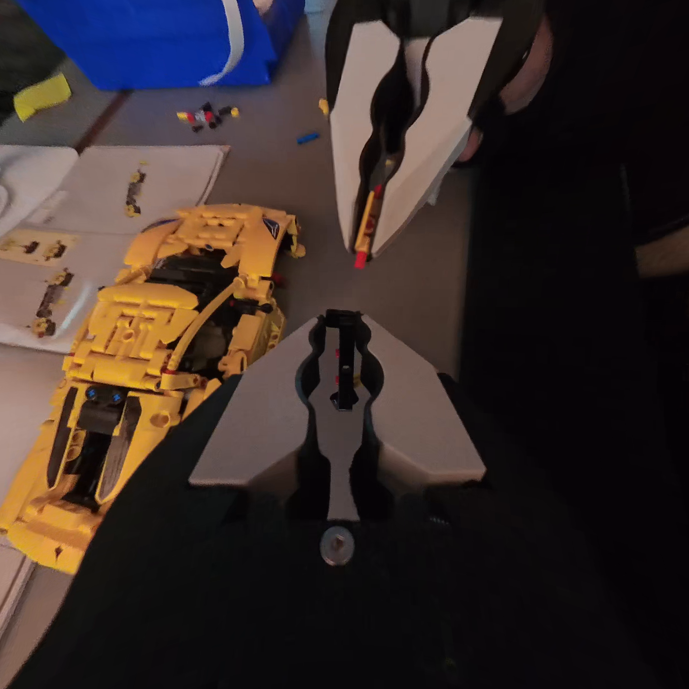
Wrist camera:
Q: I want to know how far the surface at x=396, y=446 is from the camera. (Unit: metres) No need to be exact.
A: The range from the camera to the surface at x=396, y=446 is 0.07 metres.
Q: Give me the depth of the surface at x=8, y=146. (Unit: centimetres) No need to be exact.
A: The z-distance from the camera to the surface at x=8, y=146 is 38 centimetres.
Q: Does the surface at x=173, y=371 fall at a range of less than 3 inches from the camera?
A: No
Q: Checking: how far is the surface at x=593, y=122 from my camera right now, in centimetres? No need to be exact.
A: The estimated depth of the surface at x=593, y=122 from the camera is 23 centimetres.
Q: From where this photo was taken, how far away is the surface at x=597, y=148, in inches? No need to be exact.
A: Measured from the camera, the surface at x=597, y=148 is 10 inches away.
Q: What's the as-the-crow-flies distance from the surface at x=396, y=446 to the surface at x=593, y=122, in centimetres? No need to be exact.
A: The vector from the surface at x=396, y=446 to the surface at x=593, y=122 has a length of 32 centimetres.
